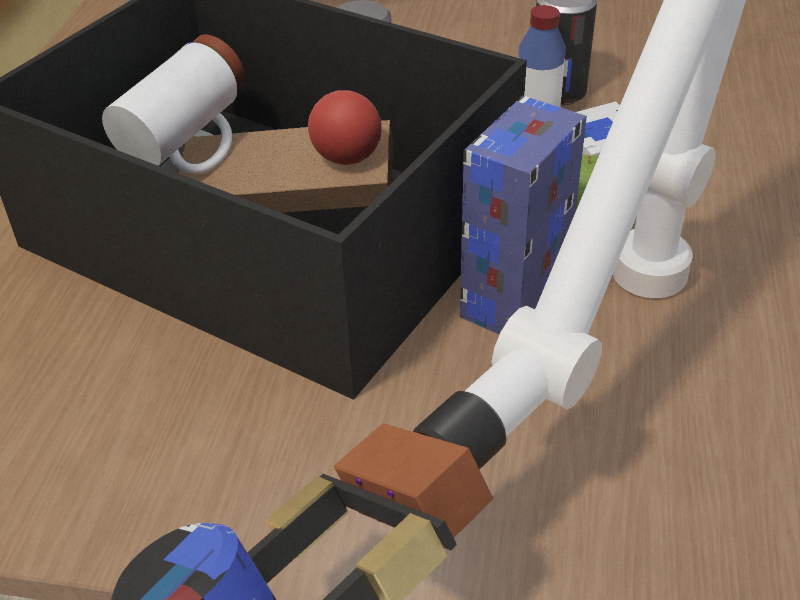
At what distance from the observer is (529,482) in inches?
31.09

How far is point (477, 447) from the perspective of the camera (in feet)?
2.131

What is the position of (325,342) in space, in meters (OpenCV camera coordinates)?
(-0.060, 0.034, 0.828)

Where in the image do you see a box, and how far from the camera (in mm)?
(292, 170), 953 mm

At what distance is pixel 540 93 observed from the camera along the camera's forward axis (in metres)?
1.106

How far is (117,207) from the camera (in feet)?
2.868

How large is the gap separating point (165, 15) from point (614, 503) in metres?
0.678

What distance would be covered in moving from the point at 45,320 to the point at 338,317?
30.9 centimetres

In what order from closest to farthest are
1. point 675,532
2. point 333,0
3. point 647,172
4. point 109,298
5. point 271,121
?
point 647,172 → point 675,532 → point 109,298 → point 271,121 → point 333,0

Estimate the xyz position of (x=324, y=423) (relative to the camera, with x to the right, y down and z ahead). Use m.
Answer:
(-0.062, 0.101, 0.838)

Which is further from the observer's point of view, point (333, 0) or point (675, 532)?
point (333, 0)

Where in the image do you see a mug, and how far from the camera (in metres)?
[174, 109], 0.903 metres

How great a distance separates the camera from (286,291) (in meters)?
0.814

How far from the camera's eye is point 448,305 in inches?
36.95

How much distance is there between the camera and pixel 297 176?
3.105ft

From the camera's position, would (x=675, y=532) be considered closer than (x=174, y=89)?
Yes

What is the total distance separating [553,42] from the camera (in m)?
1.074

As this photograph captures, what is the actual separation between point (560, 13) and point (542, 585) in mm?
639

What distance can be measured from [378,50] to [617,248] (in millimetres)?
404
